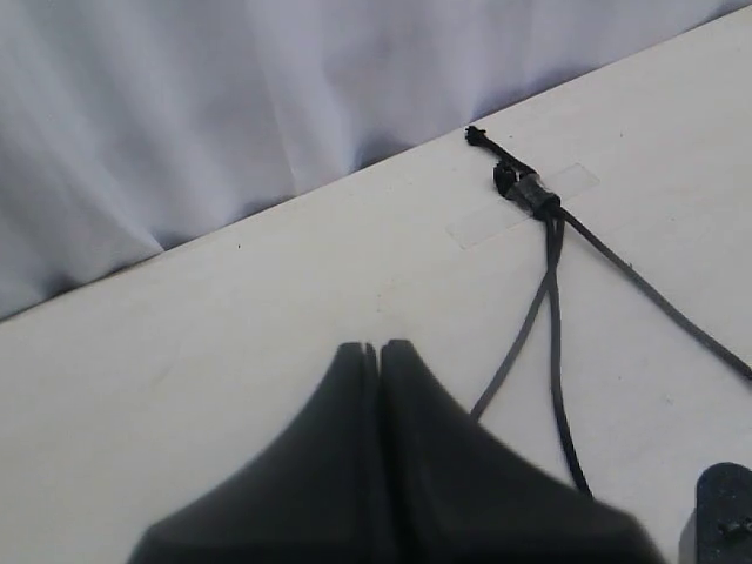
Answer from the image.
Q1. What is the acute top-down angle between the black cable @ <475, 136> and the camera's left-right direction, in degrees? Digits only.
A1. 59

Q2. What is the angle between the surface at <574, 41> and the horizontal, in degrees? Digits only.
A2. 88

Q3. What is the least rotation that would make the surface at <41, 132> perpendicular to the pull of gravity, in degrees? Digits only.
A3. 88

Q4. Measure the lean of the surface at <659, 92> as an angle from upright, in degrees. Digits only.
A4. 90

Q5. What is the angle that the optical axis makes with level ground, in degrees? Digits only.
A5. 54

